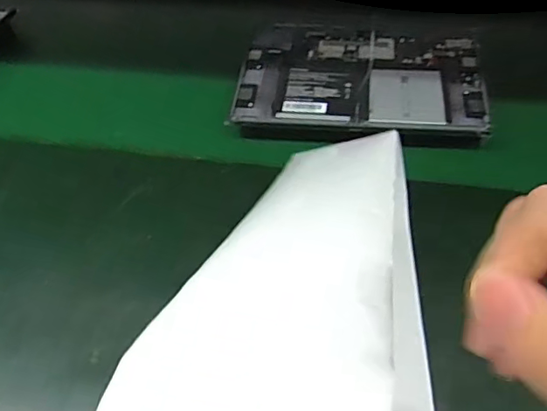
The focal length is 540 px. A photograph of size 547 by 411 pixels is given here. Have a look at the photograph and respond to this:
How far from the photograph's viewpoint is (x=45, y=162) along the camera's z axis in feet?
1.758

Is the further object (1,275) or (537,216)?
(1,275)

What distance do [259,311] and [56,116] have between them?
539 mm

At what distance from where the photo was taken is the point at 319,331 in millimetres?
225

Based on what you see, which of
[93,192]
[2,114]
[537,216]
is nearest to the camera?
[537,216]

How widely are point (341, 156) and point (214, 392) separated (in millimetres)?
264

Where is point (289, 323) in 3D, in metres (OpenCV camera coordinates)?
(0.007, 0.049, 0.226)

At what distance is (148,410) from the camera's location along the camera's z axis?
0.173 m

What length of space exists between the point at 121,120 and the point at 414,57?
1.199 feet

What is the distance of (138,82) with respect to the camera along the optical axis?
68.4cm

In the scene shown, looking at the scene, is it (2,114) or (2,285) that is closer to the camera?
(2,285)

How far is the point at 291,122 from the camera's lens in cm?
54.5

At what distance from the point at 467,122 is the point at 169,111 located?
37.2 cm

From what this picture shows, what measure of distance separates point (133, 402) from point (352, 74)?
0.473 meters

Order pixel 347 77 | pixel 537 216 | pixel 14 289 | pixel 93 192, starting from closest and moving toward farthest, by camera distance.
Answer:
pixel 537 216
pixel 14 289
pixel 93 192
pixel 347 77

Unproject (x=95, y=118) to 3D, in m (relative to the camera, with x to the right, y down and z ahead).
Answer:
(-0.224, -0.110, 0.686)

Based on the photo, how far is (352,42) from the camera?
2.021ft

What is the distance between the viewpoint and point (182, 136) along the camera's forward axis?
0.715 meters

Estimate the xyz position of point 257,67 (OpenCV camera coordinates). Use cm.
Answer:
(-1.8, -15.1, 59.8)

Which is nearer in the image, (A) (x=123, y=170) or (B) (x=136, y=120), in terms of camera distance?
(A) (x=123, y=170)

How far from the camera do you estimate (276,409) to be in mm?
188

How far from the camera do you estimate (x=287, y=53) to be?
61.3 cm

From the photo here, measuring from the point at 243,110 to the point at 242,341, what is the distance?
373 millimetres
